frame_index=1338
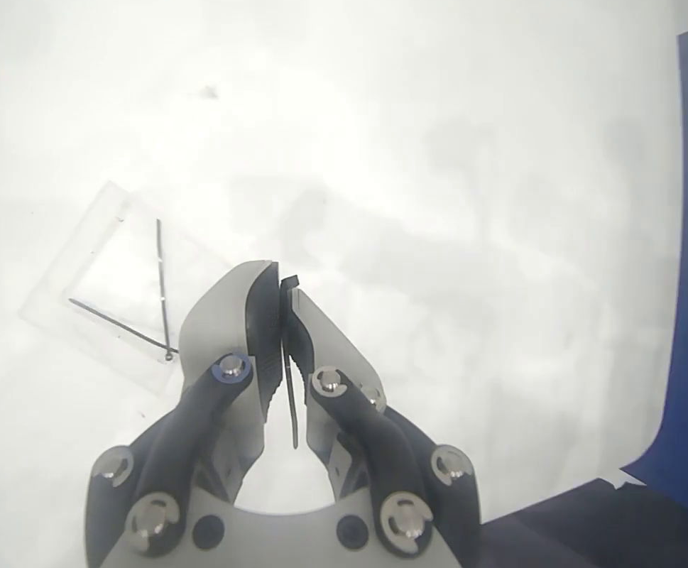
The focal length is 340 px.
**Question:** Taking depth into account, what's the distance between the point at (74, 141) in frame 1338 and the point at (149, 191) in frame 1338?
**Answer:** about 5.5 cm

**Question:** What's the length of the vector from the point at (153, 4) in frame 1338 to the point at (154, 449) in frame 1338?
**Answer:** about 27.0 cm

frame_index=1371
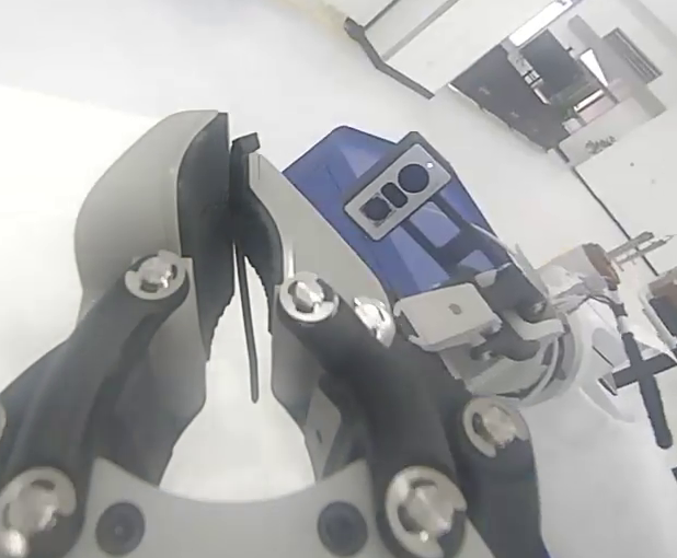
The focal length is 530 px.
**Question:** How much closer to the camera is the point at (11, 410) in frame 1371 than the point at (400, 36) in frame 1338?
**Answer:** 19.0 cm

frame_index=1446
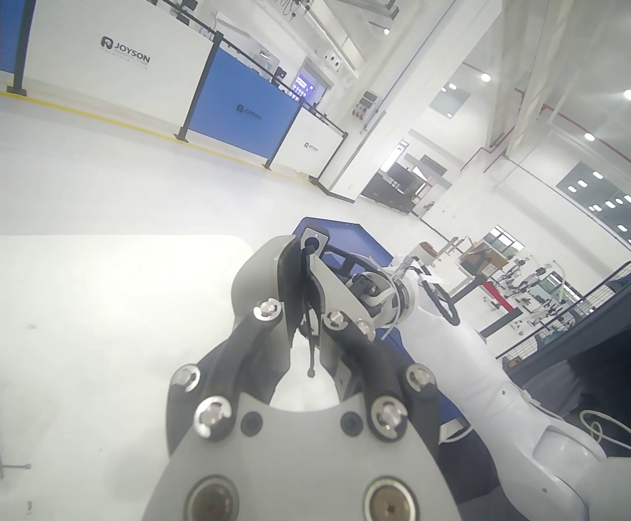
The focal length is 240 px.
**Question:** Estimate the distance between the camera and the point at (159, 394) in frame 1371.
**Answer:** about 8.9 cm

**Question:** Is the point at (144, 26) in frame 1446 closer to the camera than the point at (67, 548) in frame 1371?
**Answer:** no

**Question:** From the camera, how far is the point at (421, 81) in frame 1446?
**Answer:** about 377.4 cm

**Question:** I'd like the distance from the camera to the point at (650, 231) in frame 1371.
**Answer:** about 651.4 cm

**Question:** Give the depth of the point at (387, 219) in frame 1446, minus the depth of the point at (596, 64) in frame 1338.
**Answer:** 515.7 cm

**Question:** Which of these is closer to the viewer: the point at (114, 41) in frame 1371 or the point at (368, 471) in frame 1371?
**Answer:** the point at (368, 471) in frame 1371

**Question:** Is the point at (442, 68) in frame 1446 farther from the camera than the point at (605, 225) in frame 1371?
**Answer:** no

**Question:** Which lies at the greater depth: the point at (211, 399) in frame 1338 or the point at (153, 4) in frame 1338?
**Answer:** the point at (153, 4) in frame 1338

